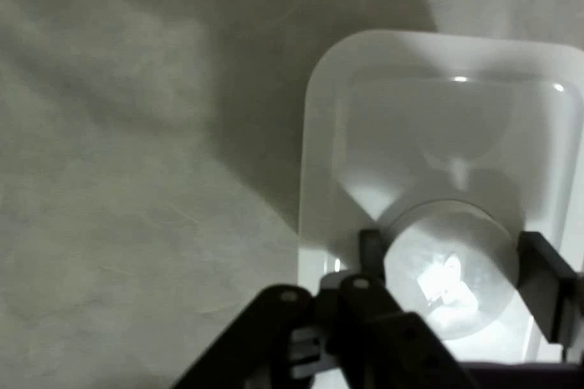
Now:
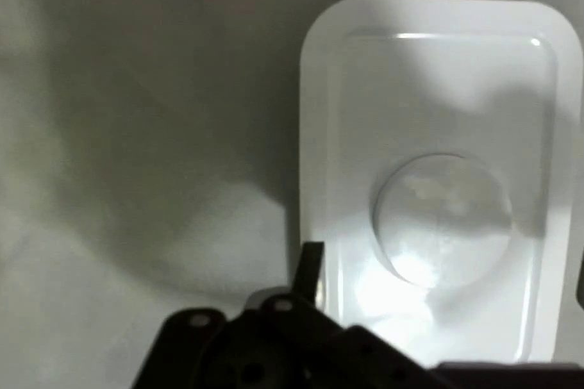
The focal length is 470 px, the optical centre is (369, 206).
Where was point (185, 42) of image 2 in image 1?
hidden
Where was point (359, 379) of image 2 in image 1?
on the gripper
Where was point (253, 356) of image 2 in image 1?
on the gripper
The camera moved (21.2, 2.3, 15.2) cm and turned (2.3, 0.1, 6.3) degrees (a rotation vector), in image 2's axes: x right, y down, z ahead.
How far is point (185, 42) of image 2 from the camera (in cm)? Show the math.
In image 1: hidden, so can't triangulate
Depth ≈ 18.8 cm
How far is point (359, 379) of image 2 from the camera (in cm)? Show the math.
In image 1: it moves with the camera, so can't triangulate
Depth ≈ 8.3 cm
